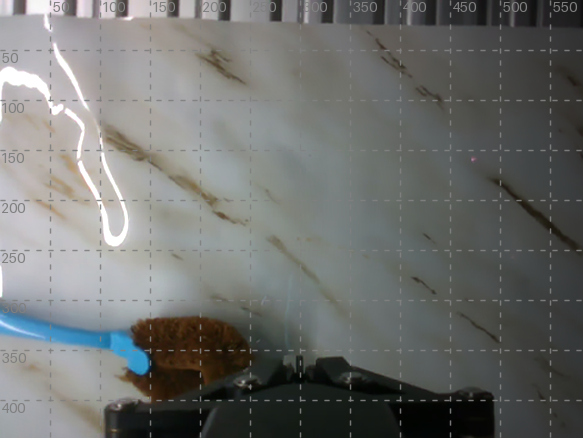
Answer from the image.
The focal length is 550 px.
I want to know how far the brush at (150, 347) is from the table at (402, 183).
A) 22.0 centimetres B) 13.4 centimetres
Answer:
A
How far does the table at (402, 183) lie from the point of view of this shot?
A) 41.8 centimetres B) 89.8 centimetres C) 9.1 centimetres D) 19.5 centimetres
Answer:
A
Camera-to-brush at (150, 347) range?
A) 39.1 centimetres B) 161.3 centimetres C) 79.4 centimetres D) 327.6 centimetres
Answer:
A
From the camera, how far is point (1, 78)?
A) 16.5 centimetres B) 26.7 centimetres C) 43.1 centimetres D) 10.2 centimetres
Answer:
C
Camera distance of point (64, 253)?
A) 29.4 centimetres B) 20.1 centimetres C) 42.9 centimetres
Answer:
C
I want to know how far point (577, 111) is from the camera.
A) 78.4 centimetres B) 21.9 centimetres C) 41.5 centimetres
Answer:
C
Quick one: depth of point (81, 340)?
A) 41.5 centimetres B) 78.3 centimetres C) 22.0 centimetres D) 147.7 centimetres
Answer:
A
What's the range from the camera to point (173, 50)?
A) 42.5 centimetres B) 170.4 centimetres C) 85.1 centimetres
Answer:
A
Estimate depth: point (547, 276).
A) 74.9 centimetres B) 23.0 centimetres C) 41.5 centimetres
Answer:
C
